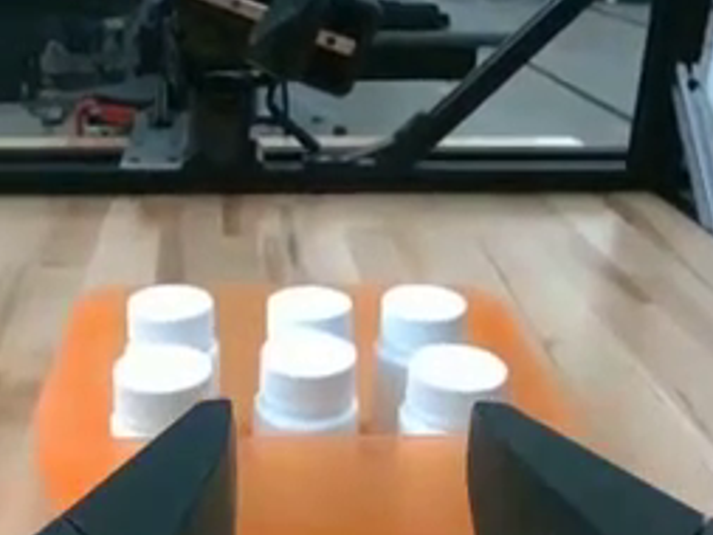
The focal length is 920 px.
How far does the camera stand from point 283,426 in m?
0.361

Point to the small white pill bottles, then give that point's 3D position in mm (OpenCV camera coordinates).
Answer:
[308,375], at (-20, 42, 355)

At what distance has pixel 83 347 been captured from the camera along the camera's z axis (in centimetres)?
39.3

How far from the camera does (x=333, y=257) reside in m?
0.623

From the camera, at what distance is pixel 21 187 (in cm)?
72.2

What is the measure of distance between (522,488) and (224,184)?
2.150 feet

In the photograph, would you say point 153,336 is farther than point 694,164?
No

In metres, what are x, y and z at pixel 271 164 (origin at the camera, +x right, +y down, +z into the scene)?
(-0.070, -0.083, 0.741)

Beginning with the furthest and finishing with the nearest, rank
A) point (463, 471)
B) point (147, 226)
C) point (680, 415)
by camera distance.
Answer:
point (147, 226), point (680, 415), point (463, 471)

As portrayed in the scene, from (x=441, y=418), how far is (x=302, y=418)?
54 millimetres

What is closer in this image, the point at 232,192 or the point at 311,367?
the point at 311,367

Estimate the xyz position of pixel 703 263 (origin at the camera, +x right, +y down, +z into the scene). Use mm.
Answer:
(233, -3, 643)

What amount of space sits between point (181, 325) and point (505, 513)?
298 millimetres

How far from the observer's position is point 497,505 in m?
0.096

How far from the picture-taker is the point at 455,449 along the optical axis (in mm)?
334

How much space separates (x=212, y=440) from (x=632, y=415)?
40.2 centimetres

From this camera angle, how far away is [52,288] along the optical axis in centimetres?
56.2

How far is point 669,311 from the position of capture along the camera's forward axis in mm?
571
